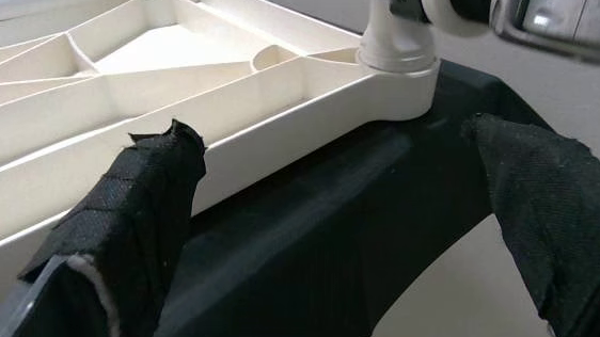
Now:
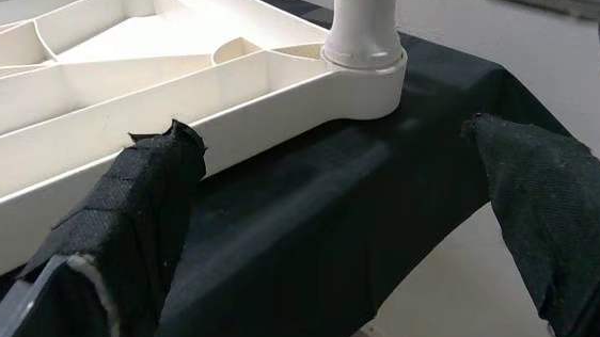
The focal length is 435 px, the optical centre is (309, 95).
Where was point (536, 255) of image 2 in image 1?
on the gripper
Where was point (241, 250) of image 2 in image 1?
[283, 253]
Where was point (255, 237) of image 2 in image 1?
[295, 240]
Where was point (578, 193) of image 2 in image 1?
on the gripper
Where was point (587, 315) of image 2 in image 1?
on the gripper
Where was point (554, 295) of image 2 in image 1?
on the gripper
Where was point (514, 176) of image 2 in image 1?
on the gripper
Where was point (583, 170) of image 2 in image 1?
on the gripper
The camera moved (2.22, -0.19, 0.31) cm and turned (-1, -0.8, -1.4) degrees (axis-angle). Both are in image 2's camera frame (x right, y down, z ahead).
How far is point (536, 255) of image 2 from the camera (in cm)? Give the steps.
Same point in image 1: it moves with the camera, so can't triangulate
Depth ~ 7.6 cm
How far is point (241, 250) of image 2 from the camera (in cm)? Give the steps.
Same point in image 1: (283, 253)
Lens distortion: small
With the camera's turn undone = (283, 253) rotated by (1, 0.8, 1.4) degrees = (285, 244)
Shift in x = 285 - 241 = 44 px
Pixels from centre = 285 - 309 = -24 px
Depth = (focal length * move right - pixels from centre * move ahead) / shift = (435 * 2.22 - (-24) * 0.31) / 44 = (965.7 - (-7.44)) / 44 = 973.14 / 44 = 22.1 cm
